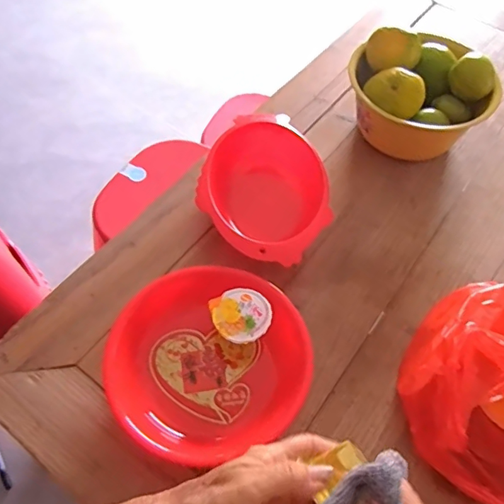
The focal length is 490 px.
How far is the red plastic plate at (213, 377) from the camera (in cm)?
47.8
